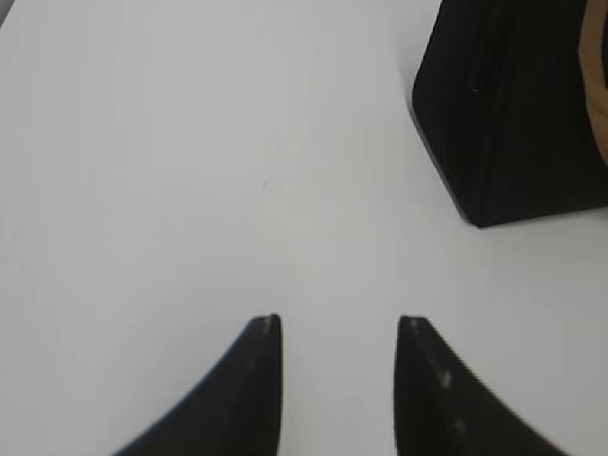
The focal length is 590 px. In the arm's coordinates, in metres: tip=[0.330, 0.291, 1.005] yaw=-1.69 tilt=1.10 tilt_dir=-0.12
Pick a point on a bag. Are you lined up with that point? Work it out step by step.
Bag: at (542, 79)
Where the gripper would land if lowered vertically: below the picture
Error right in the picture ~ 0.132 m
Error up in the picture ~ 0.252 m
Picture right, in the arm's axes = (cos(yaw), sin(yaw)) = (cos(-1.69), sin(-1.69)) = (-0.119, -0.993)
Picture up, in the arm's axes = (-sin(yaw), cos(yaw)) = (0.993, -0.119)
Move = error right * picture right + error up * picture up = 0.132 * (-0.119, -0.993) + 0.252 * (0.993, -0.119) = (0.235, -0.161) m
Target = tip + move = (0.330, 0.291) + (0.235, -0.161) = (0.565, 0.130) m
Length of the move = sqrt(0.235**2 + (-0.161)**2) = 0.285 m
Lined up (within 0.02 m)? 0.285 >= 0.02, so no
